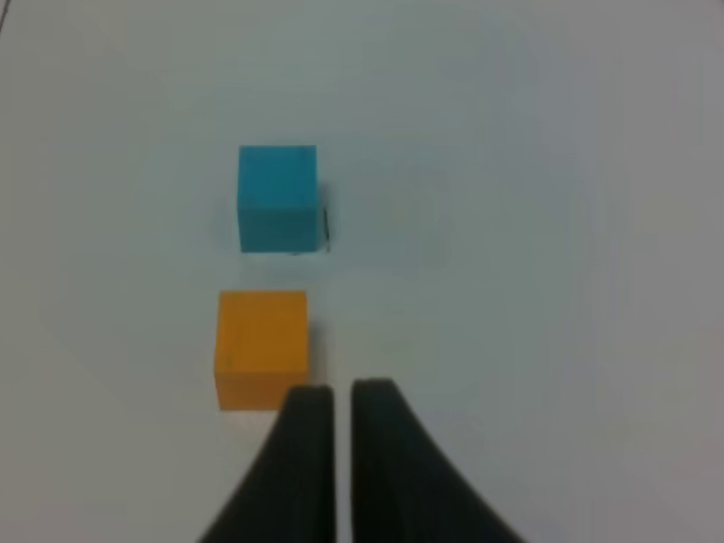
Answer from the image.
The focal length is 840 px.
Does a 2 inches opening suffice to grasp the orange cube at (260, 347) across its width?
Yes.

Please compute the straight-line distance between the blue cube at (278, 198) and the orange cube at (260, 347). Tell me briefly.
~3.3 inches

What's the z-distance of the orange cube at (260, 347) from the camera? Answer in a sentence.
That's 14.4 inches.

